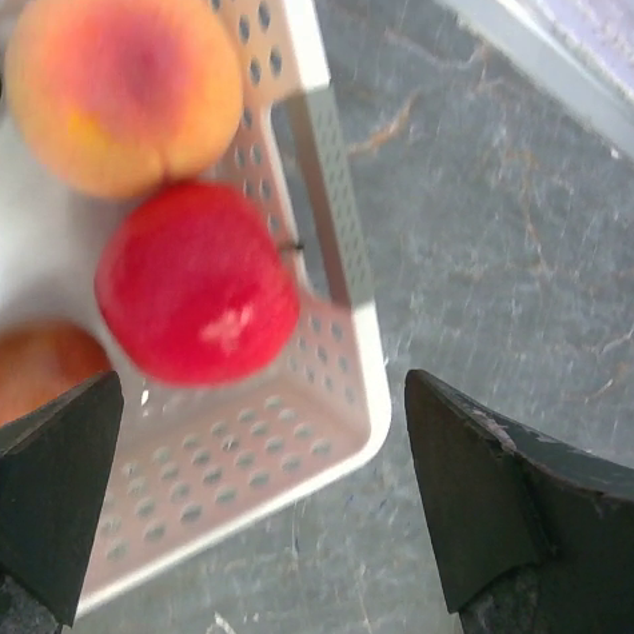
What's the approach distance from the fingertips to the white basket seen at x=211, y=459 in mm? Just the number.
19
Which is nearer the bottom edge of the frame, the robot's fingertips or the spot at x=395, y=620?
the spot at x=395, y=620
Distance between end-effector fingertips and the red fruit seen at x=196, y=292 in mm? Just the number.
42
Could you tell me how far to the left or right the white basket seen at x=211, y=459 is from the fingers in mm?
left 23
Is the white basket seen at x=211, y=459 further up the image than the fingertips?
no
